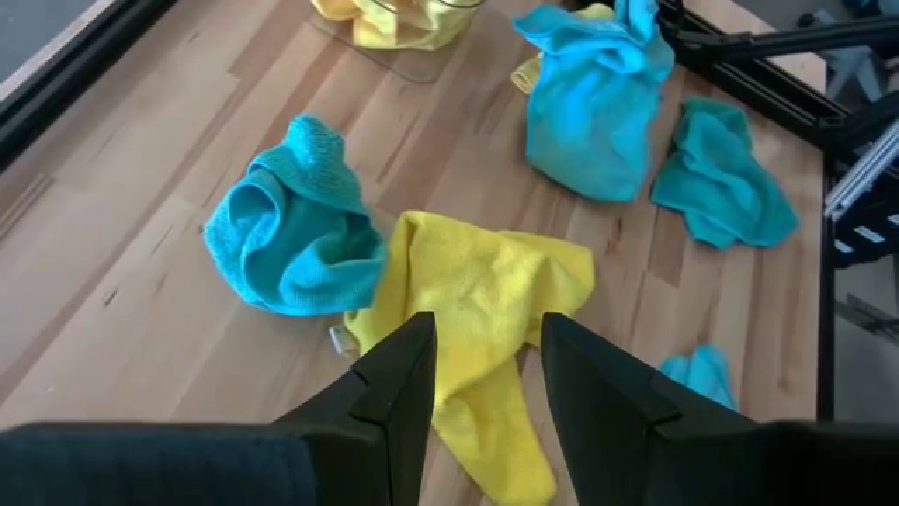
Advance the TCP 29 centimetres along its approach direction: would it remain short of the yellow towel @ (478, 274)? (Y/N)
N
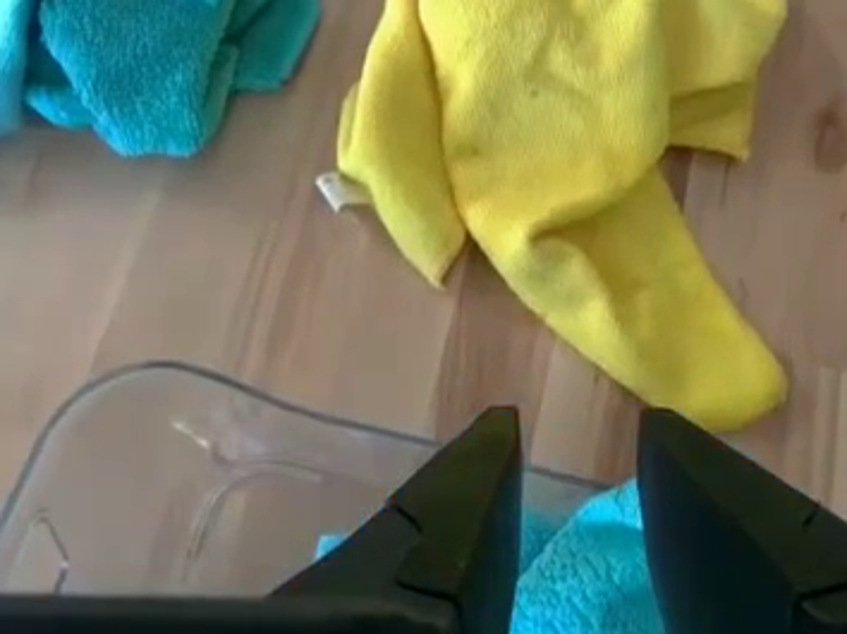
Advance the TCP 4.4 centimetres along its approach direction: would it remain short of the teal towel @ (570, 592)? (Y/N)
Y
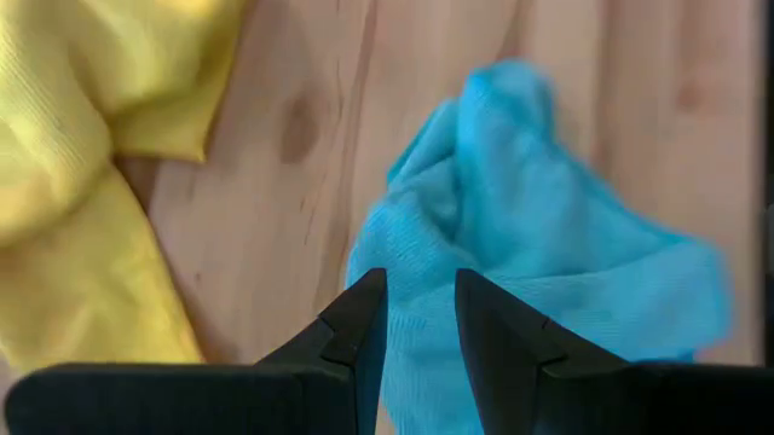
Advance the TCP 3 centimetres along its approach direction: would it remain short of the crumpled light blue towel @ (531, 242)? (Y/N)
Y
